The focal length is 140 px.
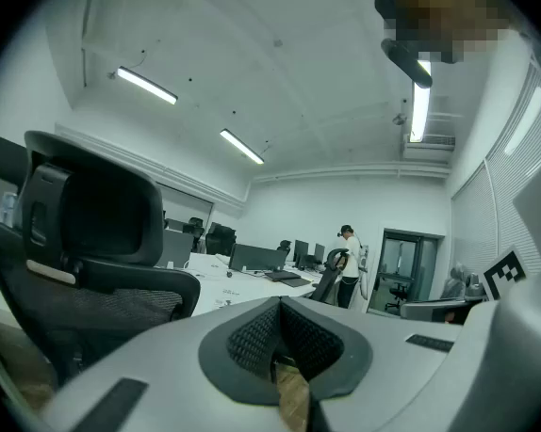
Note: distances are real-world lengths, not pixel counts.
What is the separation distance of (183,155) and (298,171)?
2.857 m

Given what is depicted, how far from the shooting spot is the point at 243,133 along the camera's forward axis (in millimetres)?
3168

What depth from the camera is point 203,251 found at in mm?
3597

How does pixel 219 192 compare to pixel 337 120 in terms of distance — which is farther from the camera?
pixel 219 192

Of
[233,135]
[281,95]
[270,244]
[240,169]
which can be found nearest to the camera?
[281,95]

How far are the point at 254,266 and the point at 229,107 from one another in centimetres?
303.8

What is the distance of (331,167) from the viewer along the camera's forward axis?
9.419 feet

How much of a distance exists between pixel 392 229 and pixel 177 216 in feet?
16.538

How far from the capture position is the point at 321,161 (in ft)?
10.994

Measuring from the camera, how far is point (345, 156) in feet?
9.881

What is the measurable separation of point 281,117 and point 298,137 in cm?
60.7

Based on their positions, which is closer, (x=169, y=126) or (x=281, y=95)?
(x=281, y=95)

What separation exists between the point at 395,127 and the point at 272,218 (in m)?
3.431

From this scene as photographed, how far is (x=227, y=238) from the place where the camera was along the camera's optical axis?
2.120 metres

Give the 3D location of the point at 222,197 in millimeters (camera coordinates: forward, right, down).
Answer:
(4052, -1384, -557)

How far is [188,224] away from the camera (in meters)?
2.972

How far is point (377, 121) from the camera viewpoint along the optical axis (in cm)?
193.0

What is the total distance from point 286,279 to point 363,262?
1.344 meters

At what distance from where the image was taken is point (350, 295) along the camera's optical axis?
5.896ft

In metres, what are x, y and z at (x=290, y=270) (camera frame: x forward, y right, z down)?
(1.800, 0.268, 0.732)

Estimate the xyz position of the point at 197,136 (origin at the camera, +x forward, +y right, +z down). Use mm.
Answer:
(3272, -1893, -2068)

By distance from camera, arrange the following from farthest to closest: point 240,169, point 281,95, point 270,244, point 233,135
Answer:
point 240,169 → point 270,244 → point 233,135 → point 281,95
